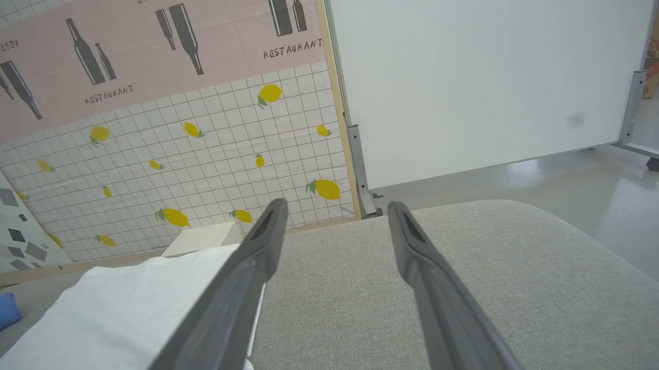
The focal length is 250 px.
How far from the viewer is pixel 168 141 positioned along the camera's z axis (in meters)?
0.836

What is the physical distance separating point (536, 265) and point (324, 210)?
0.714 metres

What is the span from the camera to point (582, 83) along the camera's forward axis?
938 millimetres

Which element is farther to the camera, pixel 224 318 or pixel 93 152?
pixel 93 152

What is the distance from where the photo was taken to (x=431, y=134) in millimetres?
1015

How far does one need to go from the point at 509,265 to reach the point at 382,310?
0.519ft

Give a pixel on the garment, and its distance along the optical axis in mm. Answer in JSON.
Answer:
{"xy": [129, 303], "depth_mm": 336}

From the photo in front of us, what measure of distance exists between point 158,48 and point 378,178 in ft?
2.897

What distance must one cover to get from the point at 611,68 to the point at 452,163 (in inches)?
27.31

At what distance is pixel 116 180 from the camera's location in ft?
2.936

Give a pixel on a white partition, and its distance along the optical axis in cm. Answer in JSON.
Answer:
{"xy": [488, 77], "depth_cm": 92.3}

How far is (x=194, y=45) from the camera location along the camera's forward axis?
2.352 ft

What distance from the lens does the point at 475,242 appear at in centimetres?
31.9

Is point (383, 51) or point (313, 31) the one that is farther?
point (383, 51)

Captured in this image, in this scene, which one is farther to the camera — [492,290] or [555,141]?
[555,141]

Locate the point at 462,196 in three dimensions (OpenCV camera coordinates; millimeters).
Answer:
(570, 51, 1084)

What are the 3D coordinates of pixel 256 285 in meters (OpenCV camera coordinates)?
(-0.023, 0.032, 0.079)

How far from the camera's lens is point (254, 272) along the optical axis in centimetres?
8.0

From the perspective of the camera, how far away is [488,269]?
0.921 feet
